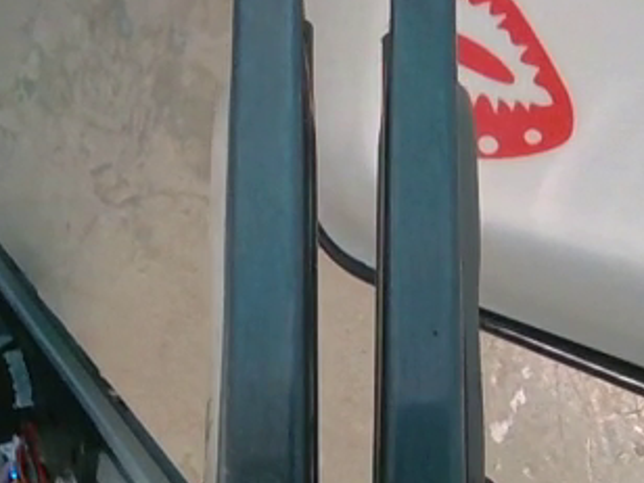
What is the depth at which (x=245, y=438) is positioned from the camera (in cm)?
7.1

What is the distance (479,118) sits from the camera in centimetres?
21.0

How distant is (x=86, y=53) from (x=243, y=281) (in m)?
0.358

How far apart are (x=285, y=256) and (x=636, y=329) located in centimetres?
12.8

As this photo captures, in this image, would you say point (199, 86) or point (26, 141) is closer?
point (199, 86)

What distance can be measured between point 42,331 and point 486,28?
0.376 meters

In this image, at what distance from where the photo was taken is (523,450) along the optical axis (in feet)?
0.706

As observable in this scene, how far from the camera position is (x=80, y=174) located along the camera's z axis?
423 millimetres

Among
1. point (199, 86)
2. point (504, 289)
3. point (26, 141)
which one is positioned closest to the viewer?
point (504, 289)

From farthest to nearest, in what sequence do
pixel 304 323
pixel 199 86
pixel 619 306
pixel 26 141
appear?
1. pixel 26 141
2. pixel 199 86
3. pixel 619 306
4. pixel 304 323

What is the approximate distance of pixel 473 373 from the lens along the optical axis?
0.242ft

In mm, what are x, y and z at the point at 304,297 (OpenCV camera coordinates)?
(-2, 5, 74)

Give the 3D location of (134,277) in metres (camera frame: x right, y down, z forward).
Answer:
(-0.087, 0.017, 0.386)

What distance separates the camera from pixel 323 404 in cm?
28.2

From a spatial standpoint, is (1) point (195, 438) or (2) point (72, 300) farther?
(2) point (72, 300)

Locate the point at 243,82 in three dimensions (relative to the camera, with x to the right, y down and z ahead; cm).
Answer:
(-0.7, -1.5, 7.7)

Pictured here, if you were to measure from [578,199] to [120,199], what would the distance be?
25.2 cm

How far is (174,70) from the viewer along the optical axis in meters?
0.337

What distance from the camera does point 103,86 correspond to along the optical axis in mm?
390

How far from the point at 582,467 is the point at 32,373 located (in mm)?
376

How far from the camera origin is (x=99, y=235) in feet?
1.355

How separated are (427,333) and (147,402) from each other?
1.103 ft

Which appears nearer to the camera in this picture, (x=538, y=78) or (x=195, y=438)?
(x=538, y=78)
